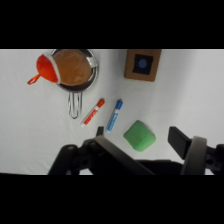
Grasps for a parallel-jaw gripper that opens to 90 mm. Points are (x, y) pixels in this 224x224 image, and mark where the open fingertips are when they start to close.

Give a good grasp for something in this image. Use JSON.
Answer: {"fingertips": [[87, 106], [100, 116]]}

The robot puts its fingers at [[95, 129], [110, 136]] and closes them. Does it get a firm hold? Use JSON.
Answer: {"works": false, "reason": "misses"}

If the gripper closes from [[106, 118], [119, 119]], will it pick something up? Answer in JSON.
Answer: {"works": true}

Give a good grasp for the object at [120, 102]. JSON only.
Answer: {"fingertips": [[108, 115], [118, 119]]}

